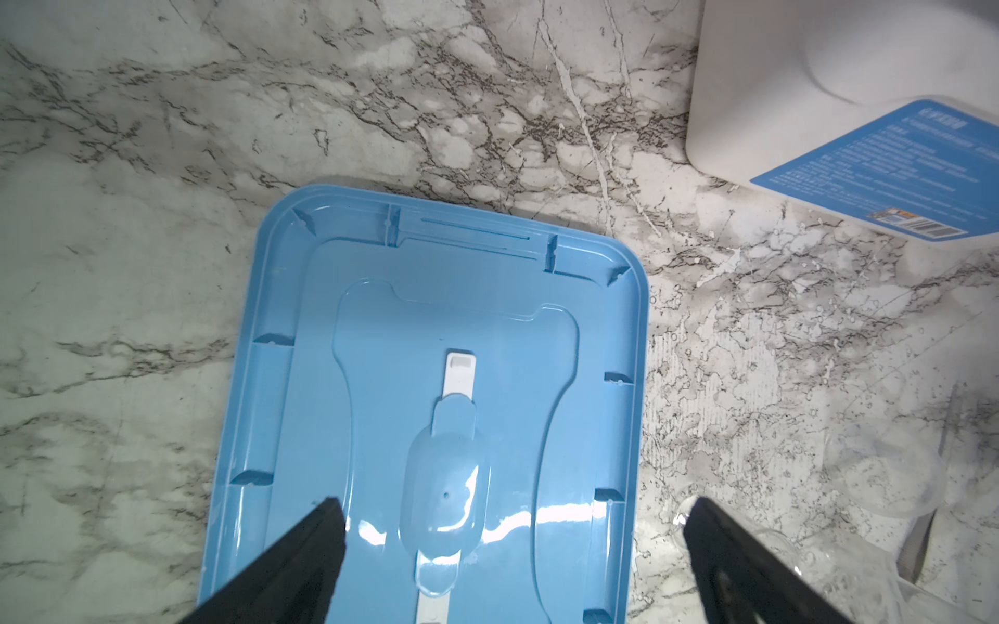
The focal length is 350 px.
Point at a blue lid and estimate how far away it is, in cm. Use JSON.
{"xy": [476, 466], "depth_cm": 22.4}
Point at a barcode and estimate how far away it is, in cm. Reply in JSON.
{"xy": [924, 226], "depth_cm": 26.5}
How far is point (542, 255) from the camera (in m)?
0.24
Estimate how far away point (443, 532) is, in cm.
21.9
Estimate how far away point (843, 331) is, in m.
0.29
